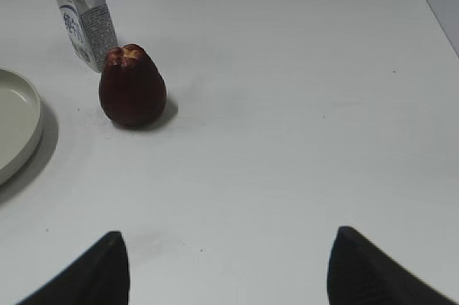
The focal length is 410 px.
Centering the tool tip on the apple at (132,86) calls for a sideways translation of 98 mm to the left.
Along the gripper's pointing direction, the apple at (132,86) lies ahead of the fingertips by 339 mm.
